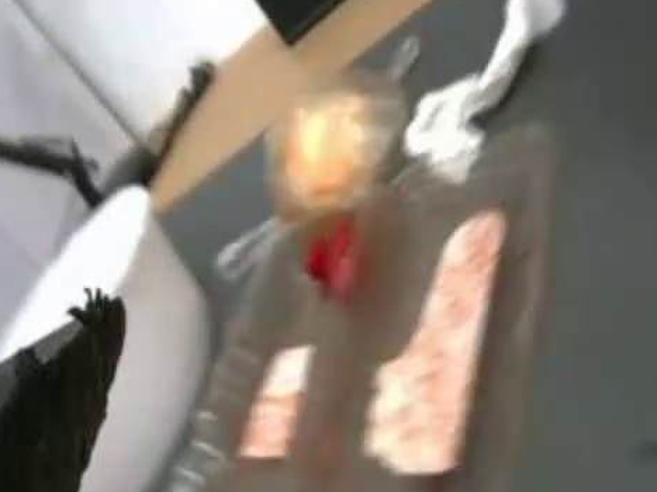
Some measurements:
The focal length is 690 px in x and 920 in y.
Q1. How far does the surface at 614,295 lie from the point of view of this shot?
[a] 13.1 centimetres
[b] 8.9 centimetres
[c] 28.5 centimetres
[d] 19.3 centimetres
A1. c

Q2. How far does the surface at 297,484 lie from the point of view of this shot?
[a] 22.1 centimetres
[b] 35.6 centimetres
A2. b

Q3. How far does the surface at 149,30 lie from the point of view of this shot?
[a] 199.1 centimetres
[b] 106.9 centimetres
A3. b

